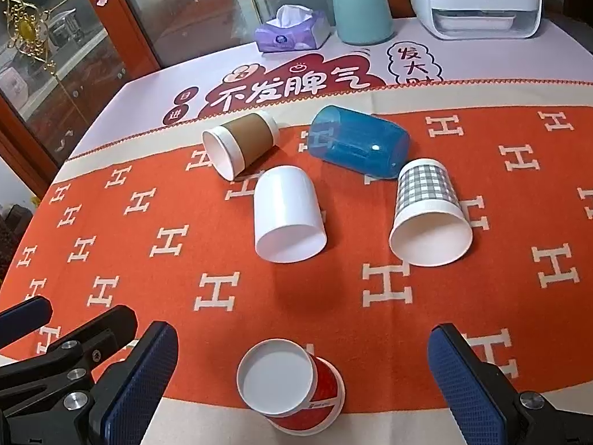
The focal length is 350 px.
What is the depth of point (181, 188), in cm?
48.7
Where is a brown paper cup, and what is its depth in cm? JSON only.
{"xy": [237, 143], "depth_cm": 42.3}
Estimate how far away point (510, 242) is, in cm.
31.3
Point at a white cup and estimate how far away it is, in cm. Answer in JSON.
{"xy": [288, 218], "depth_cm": 32.6}
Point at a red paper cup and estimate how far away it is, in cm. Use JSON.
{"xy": [295, 389], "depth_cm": 21.4}
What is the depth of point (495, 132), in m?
0.404
